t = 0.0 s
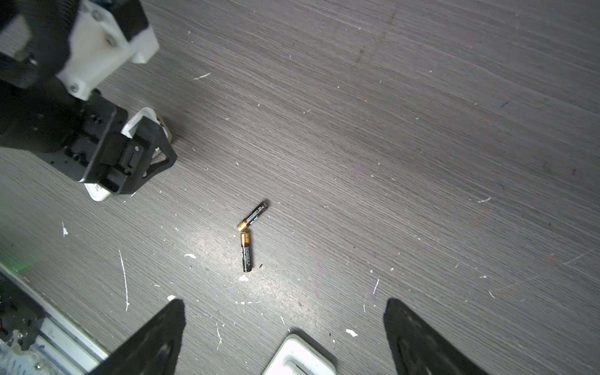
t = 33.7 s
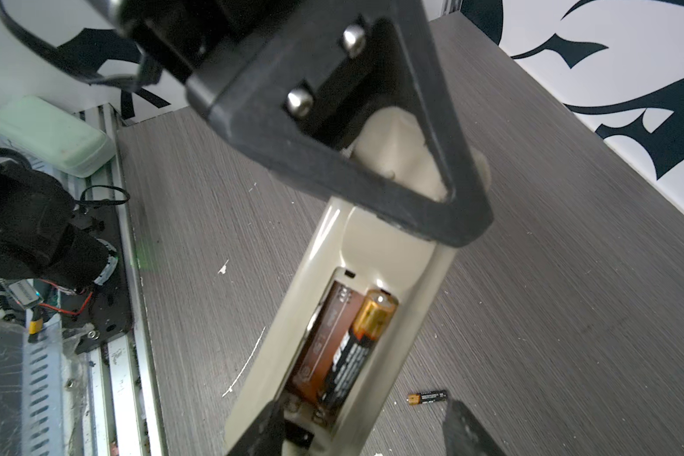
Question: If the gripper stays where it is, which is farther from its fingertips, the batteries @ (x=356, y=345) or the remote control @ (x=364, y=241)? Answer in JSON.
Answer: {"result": "remote control"}

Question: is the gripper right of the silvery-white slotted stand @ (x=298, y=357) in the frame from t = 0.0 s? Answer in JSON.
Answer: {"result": false}

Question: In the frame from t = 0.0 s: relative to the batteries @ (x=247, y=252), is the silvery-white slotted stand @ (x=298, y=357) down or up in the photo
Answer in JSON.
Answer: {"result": "down"}

